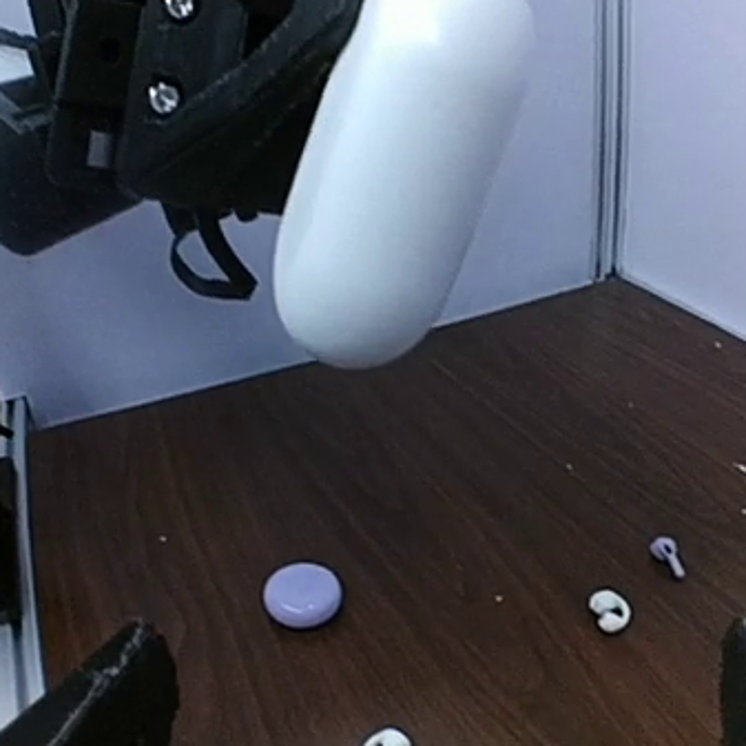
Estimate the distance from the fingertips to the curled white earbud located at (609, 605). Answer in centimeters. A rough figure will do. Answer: 38 centimeters
